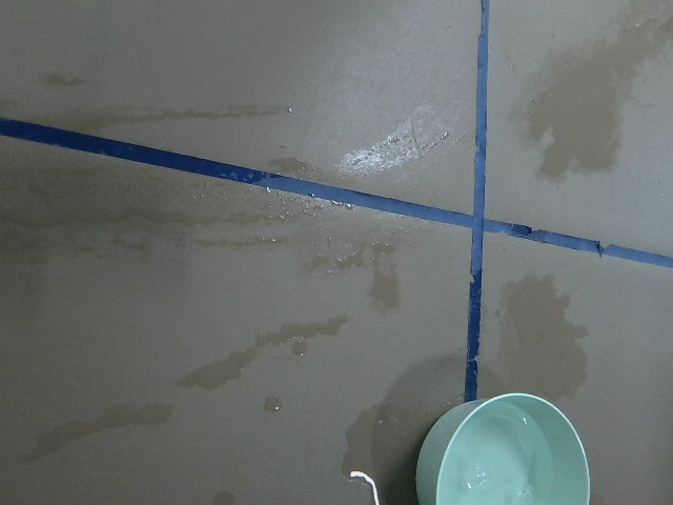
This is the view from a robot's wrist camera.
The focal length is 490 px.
> Can you see whether point (41, 197) or point (628, 245) is farther from the camera?
point (628, 245)
> Camera distance of point (206, 188) (inches)?
12.0 in
> So how far is point (41, 197) from point (206, 188) (inches)?
3.5 in
> I'd like the distance from the camera to point (521, 179). Use inches.
15.6 in
> Between point (188, 198) and point (431, 170), which is nearer the lens?
point (188, 198)
> Point (310, 260) — depth (inches)?
12.7 in
> Length of the straight line joining point (628, 245) and point (431, 170) (inches)?
8.0 in
